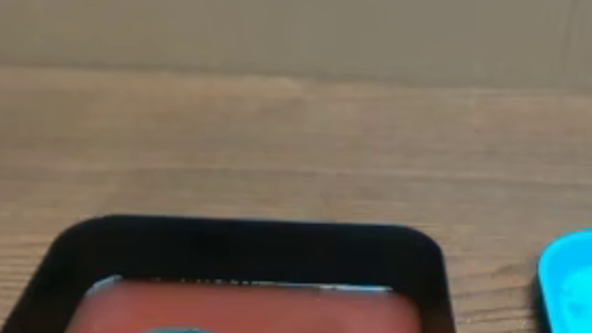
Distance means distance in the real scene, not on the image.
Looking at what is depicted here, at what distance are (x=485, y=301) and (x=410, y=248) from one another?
55 mm

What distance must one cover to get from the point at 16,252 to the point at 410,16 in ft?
1.202

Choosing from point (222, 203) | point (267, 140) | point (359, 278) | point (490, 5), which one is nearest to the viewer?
point (359, 278)

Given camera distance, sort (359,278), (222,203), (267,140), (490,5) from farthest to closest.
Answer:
(490,5) > (267,140) > (222,203) > (359,278)

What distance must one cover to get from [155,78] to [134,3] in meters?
0.067

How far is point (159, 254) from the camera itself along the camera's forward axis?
0.362 metres

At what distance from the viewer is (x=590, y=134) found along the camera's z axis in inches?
20.80

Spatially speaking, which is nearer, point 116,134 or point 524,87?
point 116,134

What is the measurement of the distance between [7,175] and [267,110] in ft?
0.650

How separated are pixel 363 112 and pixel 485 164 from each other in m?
0.117

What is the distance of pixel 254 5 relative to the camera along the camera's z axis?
23.89 inches

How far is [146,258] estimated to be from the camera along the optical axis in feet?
1.193

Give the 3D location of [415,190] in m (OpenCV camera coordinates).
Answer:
(0.080, 0.016, 0.460)

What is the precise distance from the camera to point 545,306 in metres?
0.334

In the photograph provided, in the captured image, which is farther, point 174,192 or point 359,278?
point 174,192

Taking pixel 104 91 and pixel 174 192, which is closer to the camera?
pixel 174 192

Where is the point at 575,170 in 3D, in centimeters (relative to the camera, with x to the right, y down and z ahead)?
(19.9, 0.3, 48.2)

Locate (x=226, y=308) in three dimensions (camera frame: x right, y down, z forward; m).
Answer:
(-0.034, 0.071, 0.352)

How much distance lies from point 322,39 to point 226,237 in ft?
0.998

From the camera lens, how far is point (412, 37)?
604mm

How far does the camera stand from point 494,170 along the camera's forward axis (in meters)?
0.482

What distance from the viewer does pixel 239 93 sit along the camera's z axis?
597 millimetres

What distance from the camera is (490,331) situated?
34.2 cm
